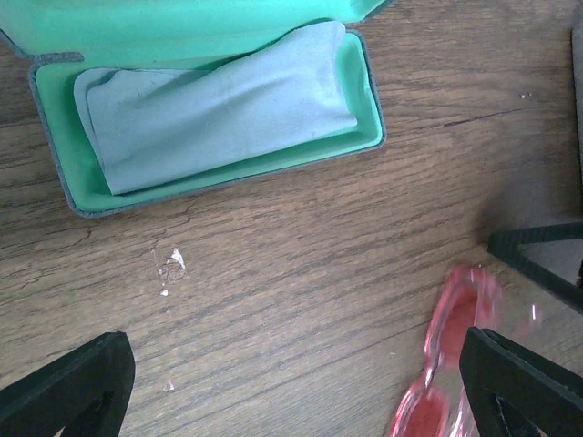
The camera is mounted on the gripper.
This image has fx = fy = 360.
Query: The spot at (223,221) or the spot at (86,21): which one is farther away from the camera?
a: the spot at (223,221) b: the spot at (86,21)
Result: a: the spot at (223,221)
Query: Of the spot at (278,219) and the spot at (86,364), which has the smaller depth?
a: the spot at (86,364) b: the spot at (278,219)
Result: a: the spot at (86,364)
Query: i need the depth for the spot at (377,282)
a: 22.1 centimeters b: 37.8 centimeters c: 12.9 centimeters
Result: a: 22.1 centimeters
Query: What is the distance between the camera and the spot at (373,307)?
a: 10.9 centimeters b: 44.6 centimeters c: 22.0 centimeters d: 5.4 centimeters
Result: c: 22.0 centimeters
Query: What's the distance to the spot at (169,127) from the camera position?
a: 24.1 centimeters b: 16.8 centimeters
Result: b: 16.8 centimeters
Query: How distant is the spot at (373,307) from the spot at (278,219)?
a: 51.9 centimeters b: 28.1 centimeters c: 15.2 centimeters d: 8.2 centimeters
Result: d: 8.2 centimeters
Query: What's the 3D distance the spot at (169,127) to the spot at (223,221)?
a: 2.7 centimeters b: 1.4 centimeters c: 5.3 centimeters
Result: c: 5.3 centimeters
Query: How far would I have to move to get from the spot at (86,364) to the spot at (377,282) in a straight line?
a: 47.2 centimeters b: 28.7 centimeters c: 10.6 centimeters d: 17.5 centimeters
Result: d: 17.5 centimeters
